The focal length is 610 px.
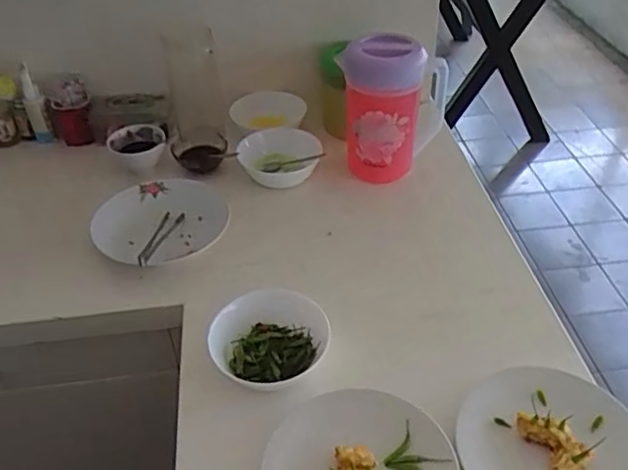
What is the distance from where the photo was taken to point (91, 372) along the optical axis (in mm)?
935

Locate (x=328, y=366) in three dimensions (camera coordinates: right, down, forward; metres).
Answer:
(0.018, 0.169, 0.778)

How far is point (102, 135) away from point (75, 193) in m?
0.179

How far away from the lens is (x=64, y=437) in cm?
105.3

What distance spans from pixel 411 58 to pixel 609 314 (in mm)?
1220

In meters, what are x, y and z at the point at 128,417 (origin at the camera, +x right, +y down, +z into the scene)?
(-0.314, 0.311, 1.044)

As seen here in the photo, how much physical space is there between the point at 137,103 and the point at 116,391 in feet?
1.626

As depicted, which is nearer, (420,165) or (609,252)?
(420,165)

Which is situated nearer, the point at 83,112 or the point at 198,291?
the point at 198,291

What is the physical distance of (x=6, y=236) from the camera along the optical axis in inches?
40.97

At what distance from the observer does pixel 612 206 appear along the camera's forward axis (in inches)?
85.20

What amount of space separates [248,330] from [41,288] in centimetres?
45.7

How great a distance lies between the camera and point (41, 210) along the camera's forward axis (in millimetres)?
1030

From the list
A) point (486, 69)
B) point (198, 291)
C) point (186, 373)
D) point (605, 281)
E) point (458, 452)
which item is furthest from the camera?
point (486, 69)

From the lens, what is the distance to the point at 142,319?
0.851 m

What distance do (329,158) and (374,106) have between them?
133 mm

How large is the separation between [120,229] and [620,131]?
231.4 centimetres

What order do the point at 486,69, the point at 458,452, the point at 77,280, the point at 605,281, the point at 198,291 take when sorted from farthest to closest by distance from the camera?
the point at 486,69 → the point at 605,281 → the point at 77,280 → the point at 198,291 → the point at 458,452

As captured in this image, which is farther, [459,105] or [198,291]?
[459,105]

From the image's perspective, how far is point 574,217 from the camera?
2.097 metres

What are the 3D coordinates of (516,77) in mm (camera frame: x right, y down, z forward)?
(766, -597, 2286)

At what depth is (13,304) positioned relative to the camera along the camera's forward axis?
105.1 cm

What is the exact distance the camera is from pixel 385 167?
1.019 meters
